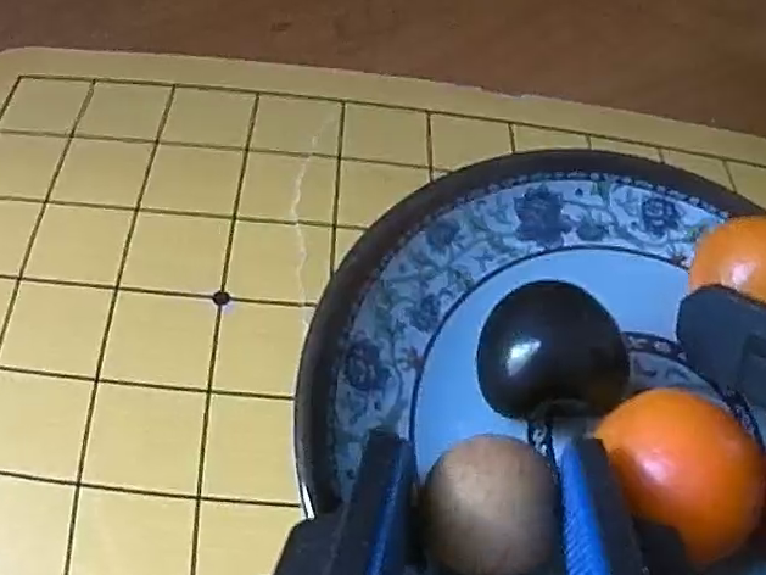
| the black ball at [549, 345] breadth (mm) | 28 |
| measured depth of the black ball at [549, 345] (mm) | 133 |
